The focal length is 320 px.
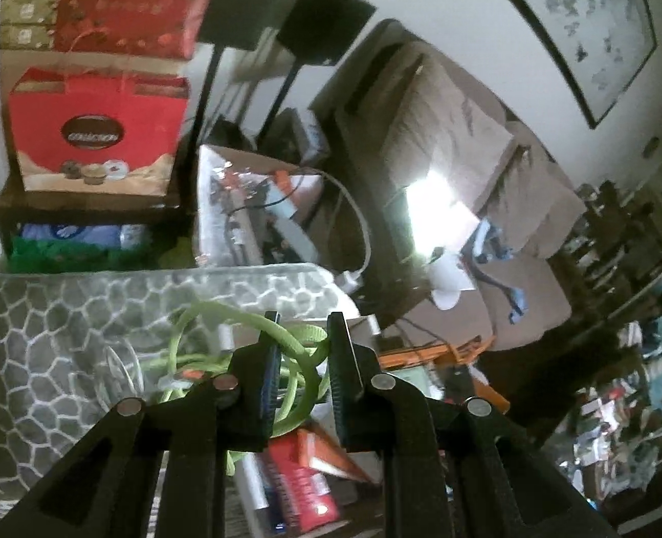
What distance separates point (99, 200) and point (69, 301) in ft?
1.20

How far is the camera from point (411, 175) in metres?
0.87

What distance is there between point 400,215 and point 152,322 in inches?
19.78

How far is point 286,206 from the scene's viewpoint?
723 millimetres

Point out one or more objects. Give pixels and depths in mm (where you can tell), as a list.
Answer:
- red paper bag [96,132]: 390 mm
- tangled lime-green cable [301,388]
- white cable [122,368]

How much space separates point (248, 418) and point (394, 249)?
59.0 centimetres

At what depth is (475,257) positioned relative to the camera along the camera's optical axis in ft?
3.70

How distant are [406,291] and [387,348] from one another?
12.9cm

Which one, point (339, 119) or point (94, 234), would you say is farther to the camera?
point (339, 119)

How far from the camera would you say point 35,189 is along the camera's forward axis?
0.41 meters

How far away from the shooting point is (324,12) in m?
0.58

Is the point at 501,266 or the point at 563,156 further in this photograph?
the point at 563,156

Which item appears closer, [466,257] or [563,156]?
[466,257]

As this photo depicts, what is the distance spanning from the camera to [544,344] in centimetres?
197.9

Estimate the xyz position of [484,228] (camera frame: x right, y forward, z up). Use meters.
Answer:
(0.615, 1.150, 0.149)

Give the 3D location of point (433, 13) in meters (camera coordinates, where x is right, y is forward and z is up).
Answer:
(0.373, 0.764, 0.840)

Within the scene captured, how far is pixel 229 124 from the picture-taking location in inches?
33.67

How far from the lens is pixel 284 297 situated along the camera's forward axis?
16.04 inches
